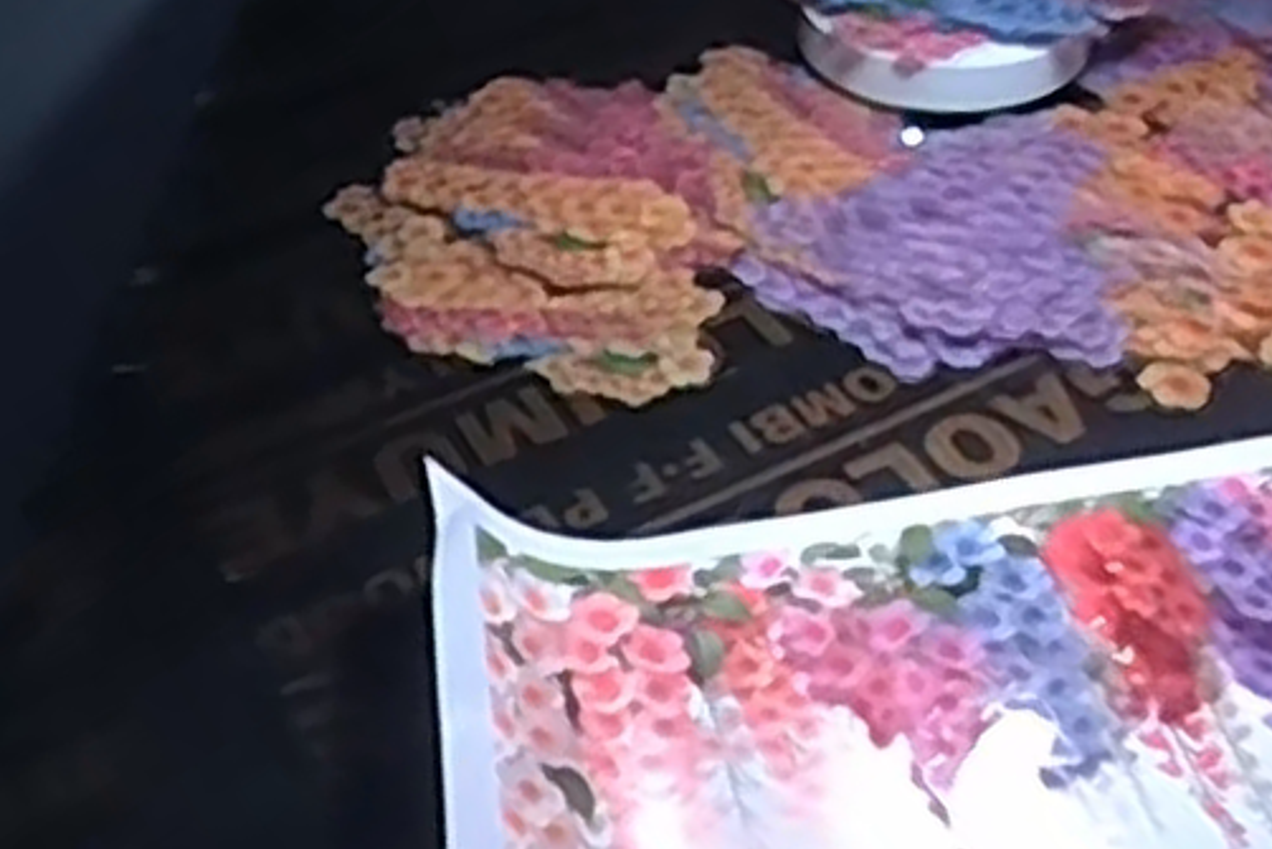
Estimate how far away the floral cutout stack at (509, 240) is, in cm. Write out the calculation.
Edges: (331, 219), (730, 219)
True span ≈ 14.3 cm
Span in pixels = 730 - 331 = 399 px
Focal length ≈ 1620 px
Distance from the camera = focal length * true span / span in pixels = 1620 * 14.3 / 399 = 58.1 cm
